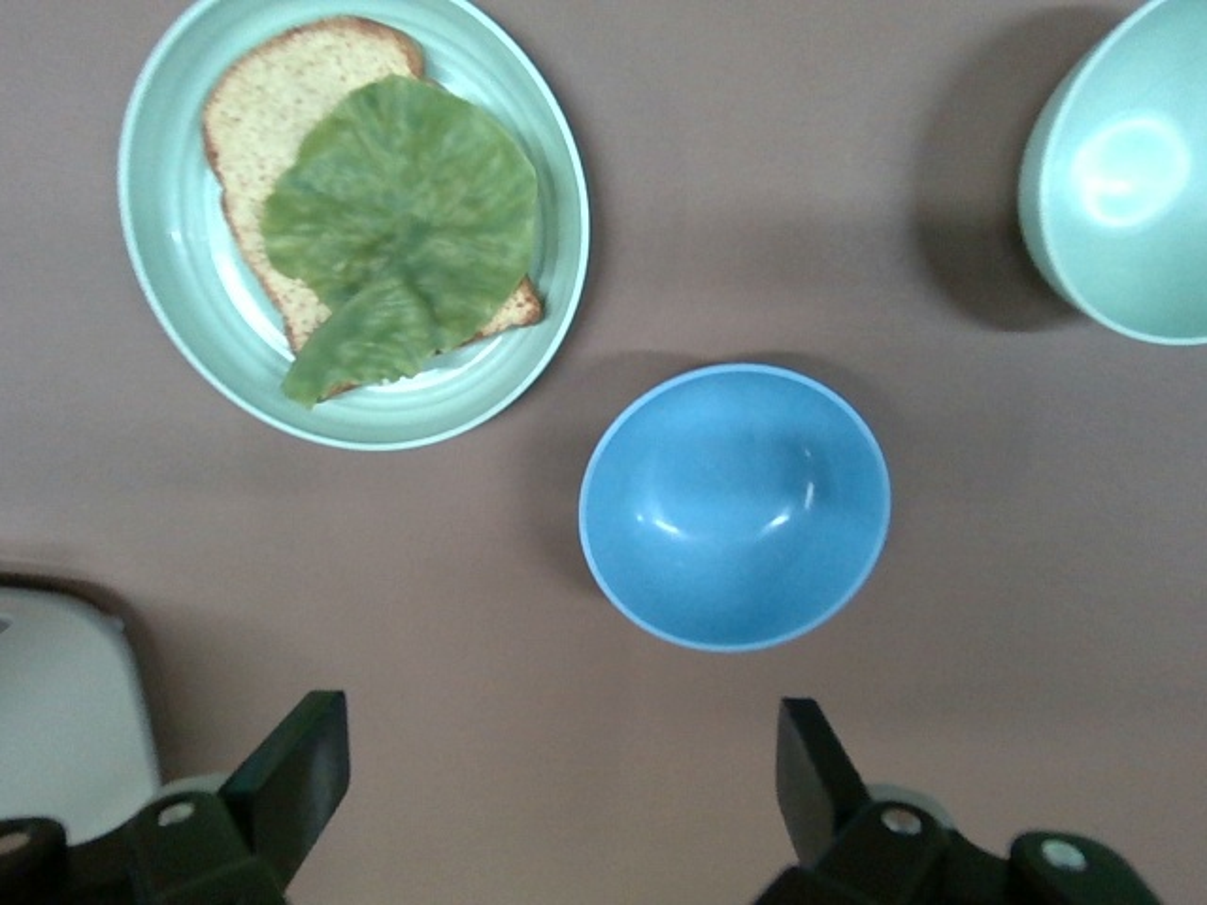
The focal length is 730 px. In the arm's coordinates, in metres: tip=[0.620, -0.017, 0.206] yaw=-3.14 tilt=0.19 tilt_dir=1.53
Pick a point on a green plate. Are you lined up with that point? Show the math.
Green plate: at (161, 227)
Spot straight below the gripper: (588, 498)
Error right in the image ≈ -0.186 m
Error up in the image ≈ 0.119 m
Image right, in the arm's axes = (cos(yaw), sin(yaw)) = (cos(-3.14), sin(-3.14)) = (-1.000, -0.002)
Image up, in the arm's axes = (-sin(yaw), cos(yaw)) = (0.002, -1.000)
Move = error right × image right + error up × image up = -0.186 × (-1.000, -0.002) + 0.119 × (0.002, -1.000) = (0.186, -0.119) m
Target = tip + move = (0.620, -0.017) + (0.186, -0.119) = (0.806, -0.136) m
Distance to move = √(0.186² + (-0.119)²) = 0.221 m
Lined up (within 0.02 m)? 0.221 ≥ 0.02, so no
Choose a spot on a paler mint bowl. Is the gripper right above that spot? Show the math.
Paler mint bowl: at (1132, 170)
Spot straight below the gripper: (588, 498)
Error right in the image ≈ 0.239 m
Error up in the image ≈ 0.135 m
Image right, in the arm's axes = (cos(yaw), sin(yaw)) = (cos(-3.14), sin(-3.14)) = (-1.000, -0.002)
Image up, in the arm's axes = (-sin(yaw), cos(yaw)) = (0.002, -1.000)
Move = error right × image right + error up × image up = 0.239 × (-1.000, -0.002) + 0.135 × (0.002, -1.000) = (-0.239, -0.135) m
Target = tip + move = (0.620, -0.017) + (-0.239, -0.135) = (0.381, -0.152) m
Distance to move = √((-0.239)² + (-0.135)²) = 0.274 m
Lined up (within 0.02 m)? 0.274 ≥ 0.02, so no
